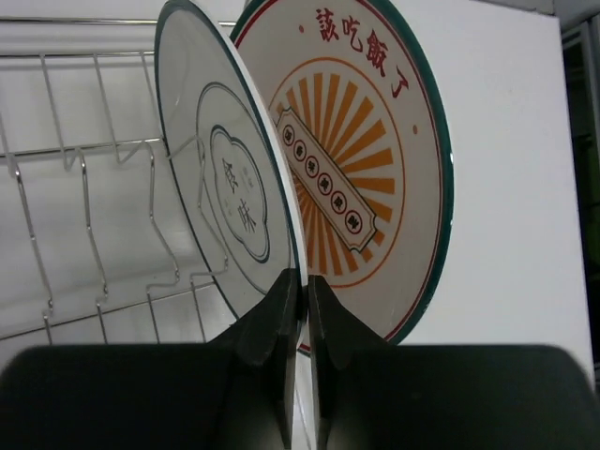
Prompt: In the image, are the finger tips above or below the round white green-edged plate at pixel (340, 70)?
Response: below

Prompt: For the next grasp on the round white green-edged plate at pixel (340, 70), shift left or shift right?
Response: right

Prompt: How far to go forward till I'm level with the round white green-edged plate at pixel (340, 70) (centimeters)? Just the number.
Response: 6.4

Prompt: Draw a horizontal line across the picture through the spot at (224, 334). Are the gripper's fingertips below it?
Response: no

